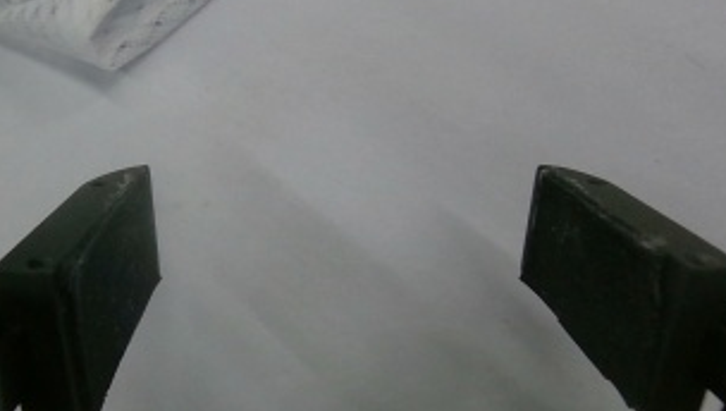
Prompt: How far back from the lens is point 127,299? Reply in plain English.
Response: That's 8.1cm.

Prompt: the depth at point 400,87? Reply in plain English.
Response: Point 400,87 sits about 14.1cm away.

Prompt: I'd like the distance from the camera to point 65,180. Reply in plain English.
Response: 13.1cm from the camera.

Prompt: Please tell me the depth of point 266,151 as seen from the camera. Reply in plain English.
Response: Depth: 13.4cm.

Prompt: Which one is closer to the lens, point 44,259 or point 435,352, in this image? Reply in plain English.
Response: Point 44,259 is in front.

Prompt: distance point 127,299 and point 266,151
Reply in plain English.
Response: 6.1cm or so.

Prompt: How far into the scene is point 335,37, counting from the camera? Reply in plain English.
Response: I'd say 14.8cm.

